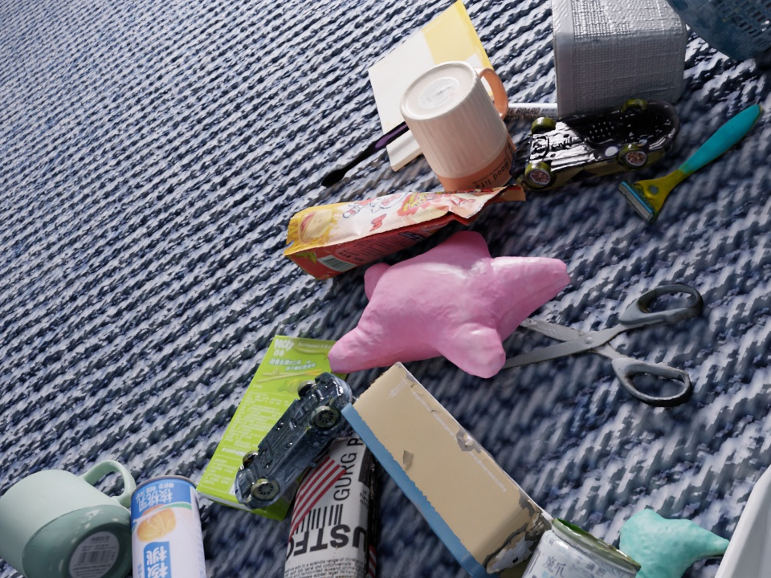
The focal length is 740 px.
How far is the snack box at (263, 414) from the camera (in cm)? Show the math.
Edges: (291, 336), (239, 509)
Real size across the line of sight ≈ 15.6 cm
Size in pixels = √((291 - 239)² + (509 - 336)²) = 181 px
Distance from the camera = focal length · real size / size in pixels = 740 · 15.6 / 181 = 63.8 cm
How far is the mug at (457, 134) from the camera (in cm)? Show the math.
Edges: (457, 61), (457, 191)
Real size across the line of sight ≈ 12.5 cm
Size in pixels = 191 - 61 = 130 px
Distance from the camera = focal length · real size / size in pixels = 740 · 12.5 / 130 = 71.2 cm
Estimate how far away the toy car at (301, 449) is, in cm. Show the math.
Edges: (346, 381), (246, 506)
Real size across the line of sight ≈ 12.4 cm
Size in pixels = √((346 - 246)² + (506 - 381)²) = 160 px
Distance from the camera = focal length · real size / size in pixels = 740 · 12.4 / 160 = 57.4 cm
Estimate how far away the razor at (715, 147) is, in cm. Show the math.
Edges: (639, 215), (758, 104)
Real size across the line of sight ≈ 13.6 cm
Size in pixels = √((758 - 639)² + (215 - 104)²) = 163 px
Distance from the camera = focal length · real size / size in pixels = 740 · 13.6 / 163 = 61.7 cm
